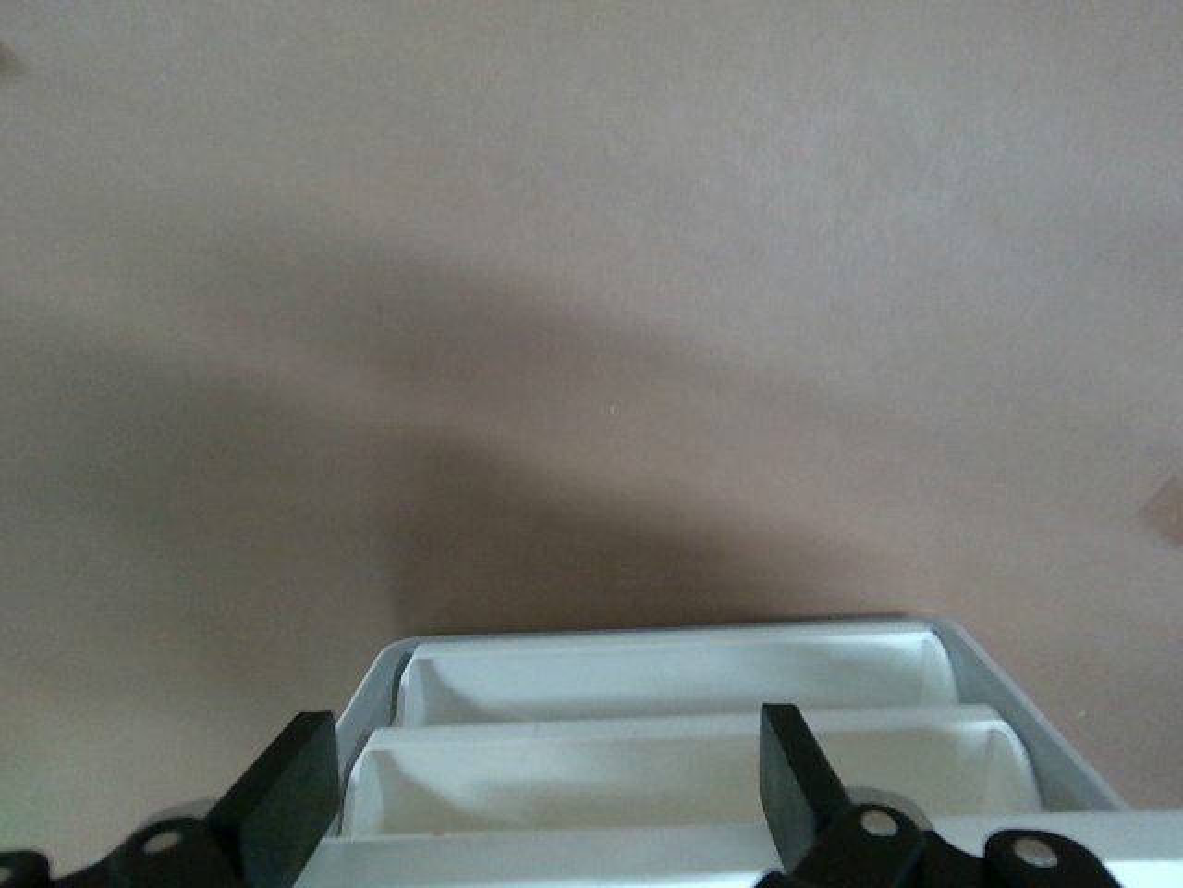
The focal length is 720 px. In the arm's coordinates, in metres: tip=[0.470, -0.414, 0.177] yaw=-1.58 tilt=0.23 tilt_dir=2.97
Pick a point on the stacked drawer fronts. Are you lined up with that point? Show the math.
Stacked drawer fronts: pixel (682, 768)
Going straight down, the gripper lands at: (588, 462)
Gap right in the image ≈ 0.039 m
Gap up in the image ≈ -0.096 m
Image right, in the arm's axes = (cos(yaw), sin(yaw)) = (cos(-1.58), sin(-1.58)) = (-0.009, -1.000)
Image up, in the arm's axes = (-sin(yaw), cos(yaw)) = (1.000, -0.009)
Move = gap right × image right + gap up × image up = 0.039 × (-0.009, -1.000) + (-0.096) × (1.000, -0.009) = (-0.096, -0.038) m
Target = tip + move = (0.470, -0.414) + (-0.096, -0.038) = (0.374, -0.452) m
Length of the move = √((-0.096)² + (-0.038)²) = 0.103 m
Lined up (within 0.02 m)? 0.103 ≥ 0.02, so no
